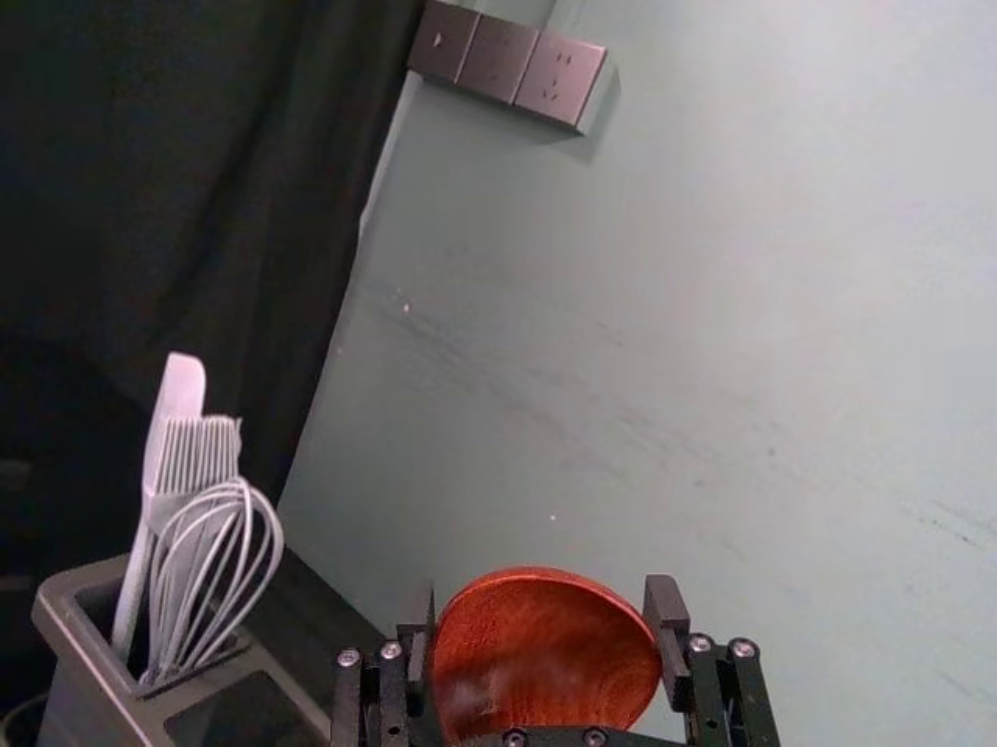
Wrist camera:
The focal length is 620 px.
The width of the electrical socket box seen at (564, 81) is 9.3 centimetres.
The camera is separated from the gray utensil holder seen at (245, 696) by 24.9 centimetres.
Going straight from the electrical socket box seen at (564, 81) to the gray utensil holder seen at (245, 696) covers 66.0 centimetres.
